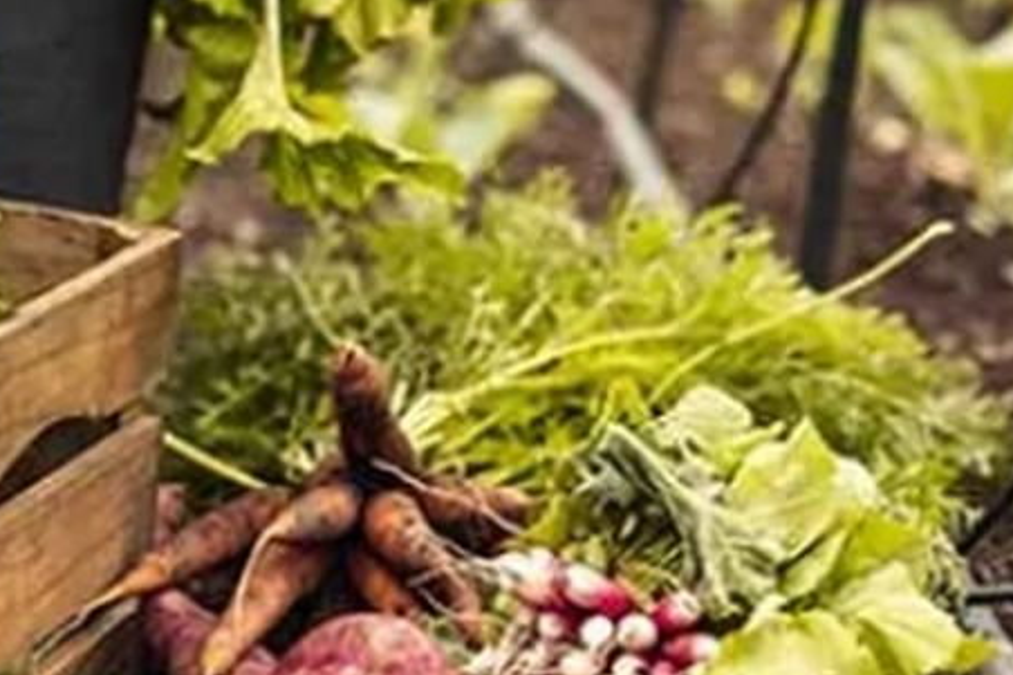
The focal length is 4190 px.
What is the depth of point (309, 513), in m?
3.42
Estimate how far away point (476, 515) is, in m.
3.47
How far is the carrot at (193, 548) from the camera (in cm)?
346.7
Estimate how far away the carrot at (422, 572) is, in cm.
339.5
